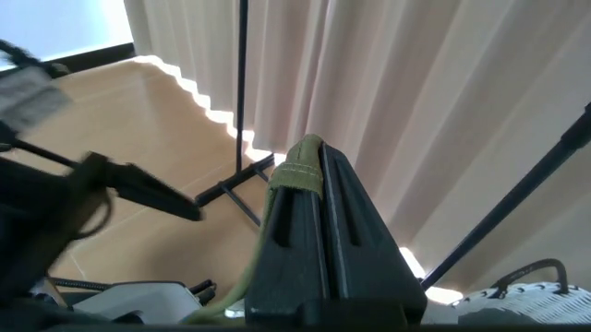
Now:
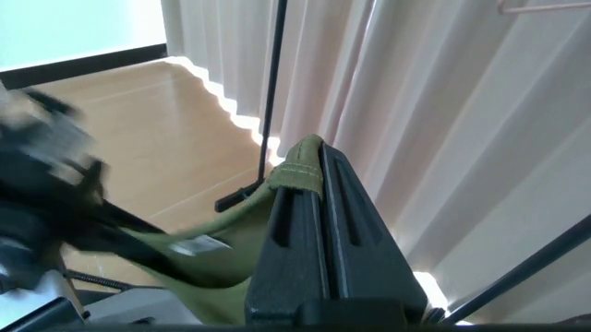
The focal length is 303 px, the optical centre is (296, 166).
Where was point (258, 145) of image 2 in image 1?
[233, 138]
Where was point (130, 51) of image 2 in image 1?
[97, 52]
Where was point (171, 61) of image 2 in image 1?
[140, 60]
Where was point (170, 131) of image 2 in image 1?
[145, 130]
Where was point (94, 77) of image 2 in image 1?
[61, 80]
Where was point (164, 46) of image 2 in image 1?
[132, 45]
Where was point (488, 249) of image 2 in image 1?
[456, 218]
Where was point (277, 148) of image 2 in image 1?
[252, 140]
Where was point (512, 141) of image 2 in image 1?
[467, 114]
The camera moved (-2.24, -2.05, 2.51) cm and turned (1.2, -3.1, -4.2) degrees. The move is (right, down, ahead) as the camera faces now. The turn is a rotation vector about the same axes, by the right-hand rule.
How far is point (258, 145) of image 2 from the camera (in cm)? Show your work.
In image 1: (233, 138)
Lens distortion: small
With the camera's turn undone = (233, 138) rotated by (-1.2, 3.1, 4.2) degrees = (252, 141)
Parallax in x = 252 − 258 = -6 px, too small to triangulate
Depth ≈ 136.5 cm
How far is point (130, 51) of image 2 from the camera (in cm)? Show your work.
In image 1: (97, 52)
Lens distortion: small
With the camera's turn undone = (97, 52) rotated by (-1.2, 3.1, 4.2) degrees = (129, 50)
Parallax in x = 129 − 130 = -1 px, too small to triangulate
Depth ≈ 173.0 cm
